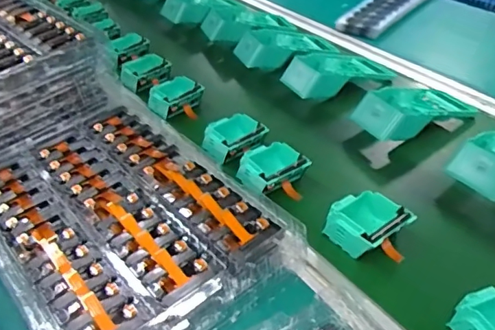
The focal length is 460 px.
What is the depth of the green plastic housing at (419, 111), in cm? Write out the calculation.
Edges: (351, 114), (476, 113)
Real size ≈ 19.0 cm
Apparent size = √((476 − 351)² + (114 − 113)²) = 125 px
Distance from the camera = focal length × real size ÷ apparent size = 460 × 19.0 ÷ 125 = 69.9 cm
